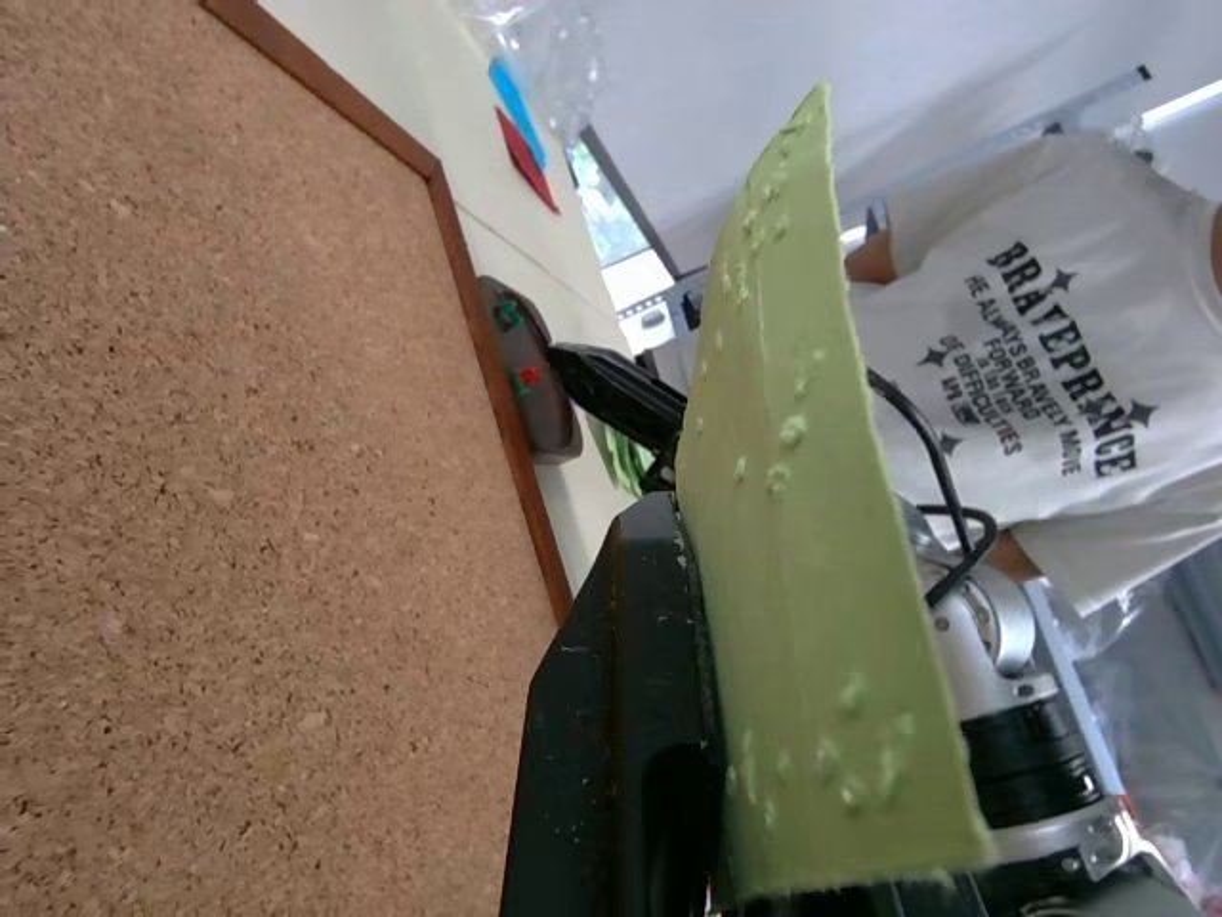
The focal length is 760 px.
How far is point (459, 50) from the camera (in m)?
0.465
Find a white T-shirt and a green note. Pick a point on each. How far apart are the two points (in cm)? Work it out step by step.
White T-shirt: pixel (1032, 384), depth ≈ 75.8 cm
Green note: pixel (810, 533), depth ≈ 5.9 cm
Difference in the image plane ≈ 42.2 cm
Depth difference = 75.8 - 5.9 = 69.9 cm
Straight-line distance = √(difference in the image plane² + depth difference²) = √(42.2² + 69.9²) = 81.7 cm
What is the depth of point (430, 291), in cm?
28.3
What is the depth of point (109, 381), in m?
0.134
